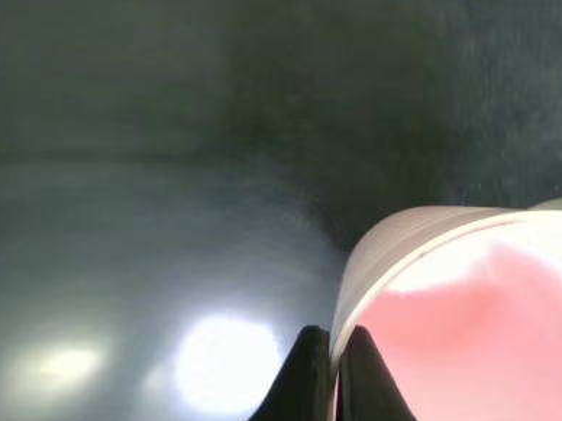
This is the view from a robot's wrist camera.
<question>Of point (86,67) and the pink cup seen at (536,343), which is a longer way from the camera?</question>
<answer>Point (86,67).</answer>
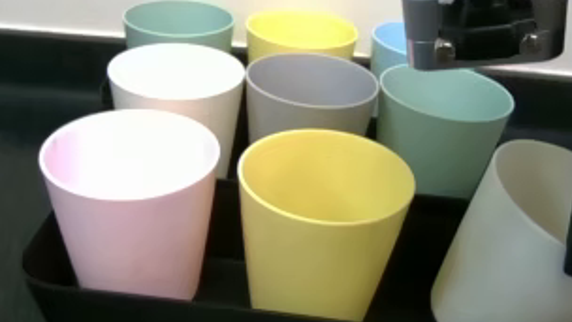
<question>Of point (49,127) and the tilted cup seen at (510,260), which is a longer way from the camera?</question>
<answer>Point (49,127).</answer>
